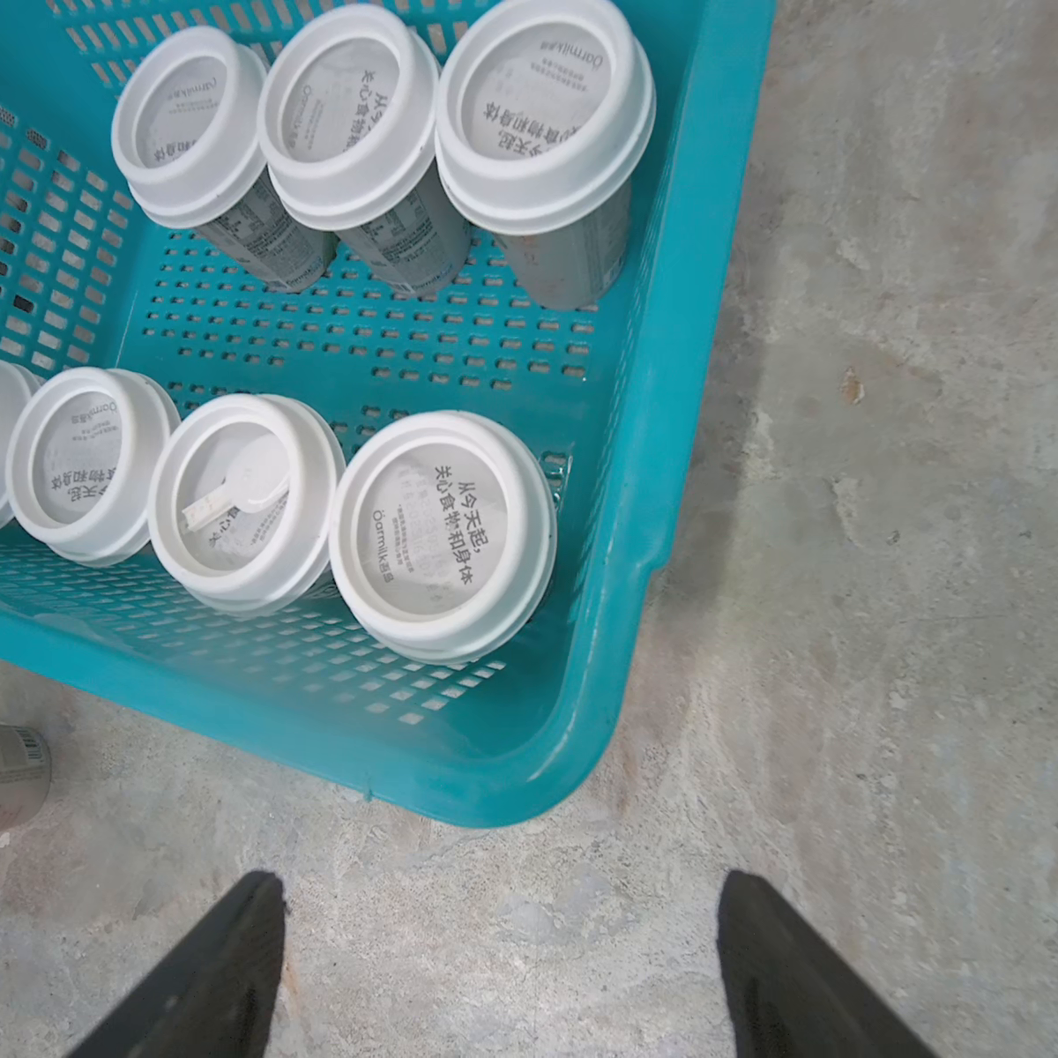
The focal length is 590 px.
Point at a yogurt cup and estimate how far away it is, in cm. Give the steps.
Pixel: (546, 90)
Edge pixels: (437, 155), (641, 155)
Size in the image = 641 − 437 = 204 px
Actual size ≈ 6.6 cm
Depth = focal length × actual size ÷ size in the image = 590 × 6.6 ÷ 204 = 19.1 cm
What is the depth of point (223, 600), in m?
0.198
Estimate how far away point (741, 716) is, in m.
0.217
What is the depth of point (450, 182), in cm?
20.3
